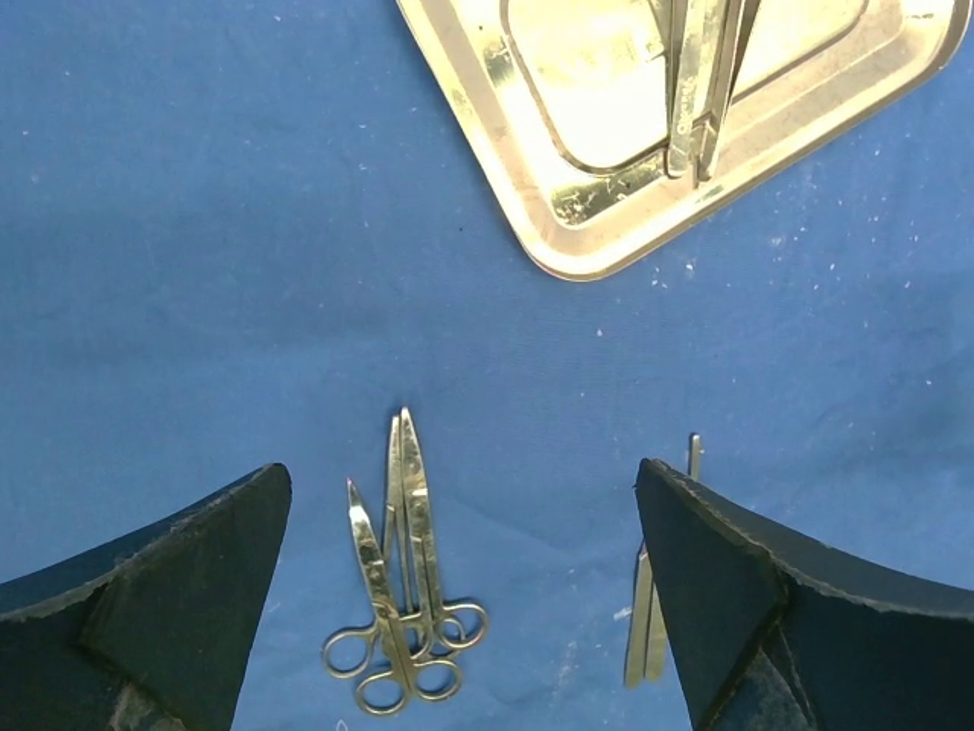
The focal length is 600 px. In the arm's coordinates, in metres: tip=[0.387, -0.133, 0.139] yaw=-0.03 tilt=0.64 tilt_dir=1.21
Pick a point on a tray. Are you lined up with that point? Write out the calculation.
Tray: pixel (576, 110)
Where the gripper would land, going straight down: (412, 364)
Offset right in the image ≈ 0.071 m
Offset up in the image ≈ 0.106 m
Image right, in the arm's axes = (cos(yaw), sin(yaw)) = (cos(-0.03), sin(-0.03)) = (1.000, -0.030)
Image up, in the arm's axes = (-sin(yaw), cos(yaw)) = (0.030, 1.000)
Move = offset right × image right + offset up × image up = 0.071 × (1.000, -0.030) + 0.106 × (0.030, 1.000) = (0.074, 0.104) m
Target = tip + move = (0.387, -0.133) + (0.074, 0.104) = (0.461, -0.029) m
Length of the move = √(0.074² + 0.104²) = 0.128 m
Lined up (within 0.02 m)? 0.128 ≥ 0.02, so no
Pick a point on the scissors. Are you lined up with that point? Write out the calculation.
Scissors: pixel (404, 669)
Where the gripper would land, going straight down: (412, 364)
Offset right in the image ≈ -0.007 m
Offset up in the image ≈ -0.156 m
Image right, in the arm's axes = (cos(yaw), sin(yaw)) = (cos(-0.03), sin(-0.03)) = (1.000, -0.030)
Image up, in the arm's axes = (-sin(yaw), cos(yaw)) = (0.030, 1.000)
Move = offset right × image right + offset up × image up = -0.007 × (1.000, -0.030) + (-0.156) × (0.030, 1.000) = (-0.012, -0.156) m
Target = tip + move = (0.387, -0.133) + (-0.012, -0.156) = (0.375, -0.289) m
Length of the move = √((-0.012)² + (-0.156)²) = 0.156 m
Lined up (within 0.02 m)? 0.156 ≥ 0.02, so no
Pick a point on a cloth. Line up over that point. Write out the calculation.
Cloth: pixel (262, 255)
Where the gripper would land, going straight down: (412, 364)
Offset right in the image ≈ -0.057 m
Offset up in the image ≈ 0.047 m
Image right, in the arm's axes = (cos(yaw), sin(yaw)) = (cos(-0.03), sin(-0.03)) = (1.000, -0.030)
Image up, in the arm's axes = (-sin(yaw), cos(yaw)) = (0.030, 1.000)
Move = offset right × image right + offset up × image up = -0.057 × (1.000, -0.030) + 0.047 × (0.030, 1.000) = (-0.056, 0.049) m
Target = tip + move = (0.387, -0.133) + (-0.056, 0.049) = (0.331, -0.084) m
Length of the move = √((-0.056)² + 0.049²) = 0.074 m
Lined up already (within 0.02 m)? 0.074 ≥ 0.02, so no
